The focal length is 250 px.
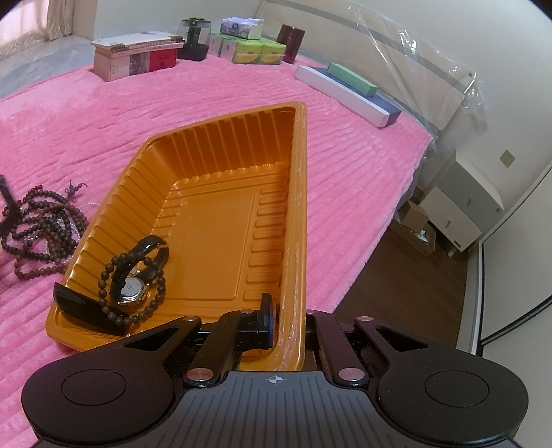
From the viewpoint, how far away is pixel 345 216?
0.37m

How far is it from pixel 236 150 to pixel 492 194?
1395mm

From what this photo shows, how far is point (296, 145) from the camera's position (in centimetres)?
17.4

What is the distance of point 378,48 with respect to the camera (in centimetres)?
112.2

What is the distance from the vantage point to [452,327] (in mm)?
980

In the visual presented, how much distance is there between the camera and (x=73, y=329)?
0.431ft

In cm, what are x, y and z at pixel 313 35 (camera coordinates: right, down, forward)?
(25.4, -133.5, 129.3)

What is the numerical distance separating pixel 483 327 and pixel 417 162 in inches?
33.29

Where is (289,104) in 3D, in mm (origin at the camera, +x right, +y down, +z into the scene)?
(16, -138, 240)

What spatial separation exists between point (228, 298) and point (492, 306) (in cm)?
129.2

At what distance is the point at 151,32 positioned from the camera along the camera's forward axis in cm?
53.2

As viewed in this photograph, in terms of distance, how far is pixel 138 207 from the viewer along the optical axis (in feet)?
0.81

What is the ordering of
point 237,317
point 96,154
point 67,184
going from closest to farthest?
1. point 237,317
2. point 67,184
3. point 96,154

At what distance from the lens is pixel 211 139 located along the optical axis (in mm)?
272

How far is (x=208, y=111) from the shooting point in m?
0.45

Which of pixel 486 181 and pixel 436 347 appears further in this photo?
pixel 486 181

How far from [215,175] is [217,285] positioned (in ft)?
0.48

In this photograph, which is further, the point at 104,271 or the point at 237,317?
the point at 104,271

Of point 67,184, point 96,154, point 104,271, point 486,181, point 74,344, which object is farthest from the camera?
point 486,181

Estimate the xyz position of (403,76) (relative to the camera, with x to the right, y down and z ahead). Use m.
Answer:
(0.740, -0.935, 1.133)

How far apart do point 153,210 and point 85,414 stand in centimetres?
26.2

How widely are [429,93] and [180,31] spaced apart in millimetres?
1290

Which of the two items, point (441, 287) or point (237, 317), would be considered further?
point (441, 287)
